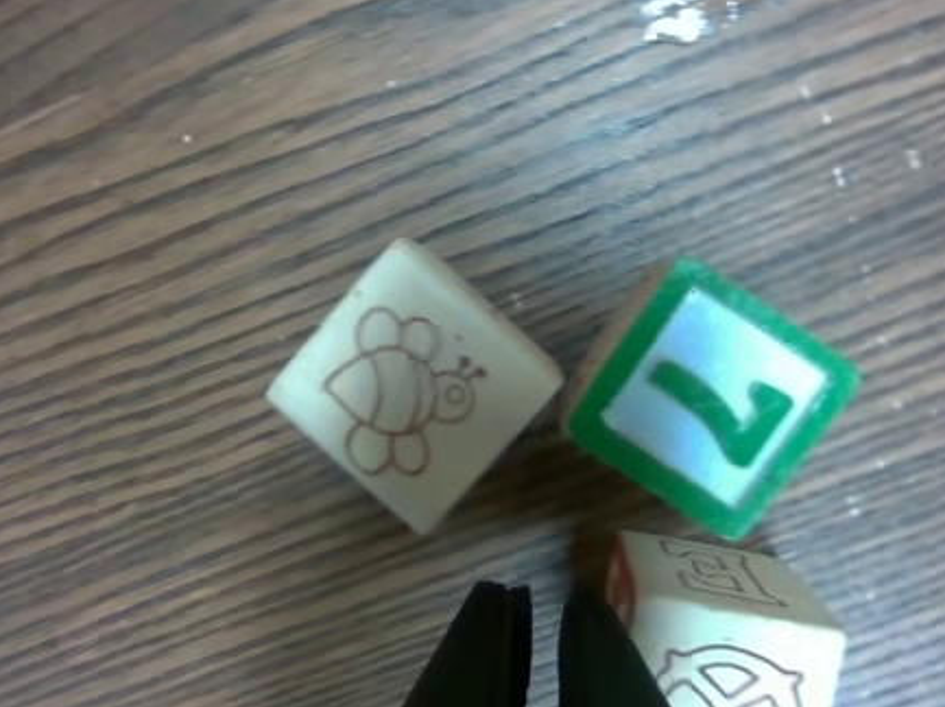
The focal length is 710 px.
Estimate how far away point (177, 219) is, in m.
0.127
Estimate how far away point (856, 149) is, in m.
0.120
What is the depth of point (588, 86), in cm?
12.1
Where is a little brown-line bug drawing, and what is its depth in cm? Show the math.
Position in the image: (413, 385)
Endpoints: (348, 449), (441, 334)
Apparent span = sqrt((441 - 348)^2 + (449 - 334)^2) = 148 px
True span: about 2.1 cm
Distance = focal length * true span / apparent span = 710 * 2.1 / 148 = 10.1 cm
